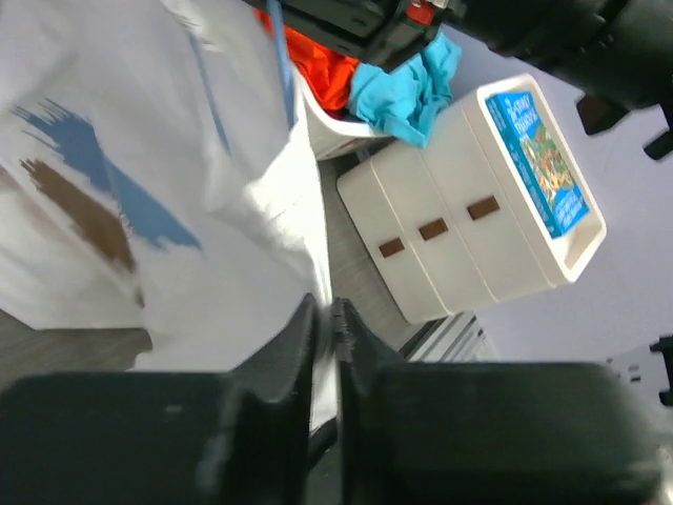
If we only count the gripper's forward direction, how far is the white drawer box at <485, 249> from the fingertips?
27.3 centimeters

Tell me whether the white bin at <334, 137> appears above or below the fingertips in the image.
above

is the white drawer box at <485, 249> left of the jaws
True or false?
false

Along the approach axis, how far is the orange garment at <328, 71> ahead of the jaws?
38.8 centimeters

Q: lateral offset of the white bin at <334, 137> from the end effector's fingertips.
right: 0.3 centimeters

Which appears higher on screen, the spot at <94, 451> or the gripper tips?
the gripper tips

